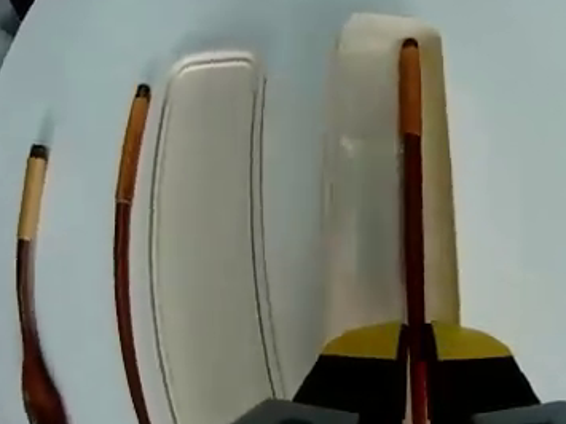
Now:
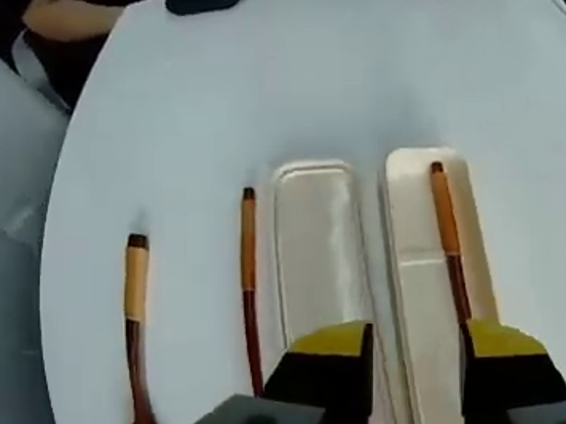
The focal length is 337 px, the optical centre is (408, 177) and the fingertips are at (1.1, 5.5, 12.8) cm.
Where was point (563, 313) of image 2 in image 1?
[527, 255]
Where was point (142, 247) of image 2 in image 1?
[42, 158]
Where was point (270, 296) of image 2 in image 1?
[145, 207]
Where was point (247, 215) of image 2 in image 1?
[137, 117]
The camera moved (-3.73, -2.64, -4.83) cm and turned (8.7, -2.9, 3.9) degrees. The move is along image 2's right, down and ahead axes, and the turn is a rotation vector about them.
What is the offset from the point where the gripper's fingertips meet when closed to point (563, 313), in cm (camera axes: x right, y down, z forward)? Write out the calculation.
Match in image 1: (527, 255)
Lens distortion: too large to triangulate
Depth: about 19.5 cm
Right of the camera: about 10.4 cm
Down from the camera: about 9.1 cm
From the fingertips = (right, down, depth) - fingertips = (10.4, 9.1, 19.5) - (1.1, 5.5, 12.8) = (9.3, 3.6, 6.7) cm
Between the fingers? no
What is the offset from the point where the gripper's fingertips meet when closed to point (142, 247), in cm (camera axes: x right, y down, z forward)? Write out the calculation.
Match in image 1: (42, 158)
Lens distortion: too large to triangulate
Depth: about 16.0 cm
Right of the camera: about -16.7 cm
Down from the camera: about 4.4 cm
From the fingertips = (right, down, depth) - fingertips = (-16.7, 4.4, 16.0) - (1.1, 5.5, 12.8) = (-17.8, -1.1, 3.2) cm
Between the fingers? no
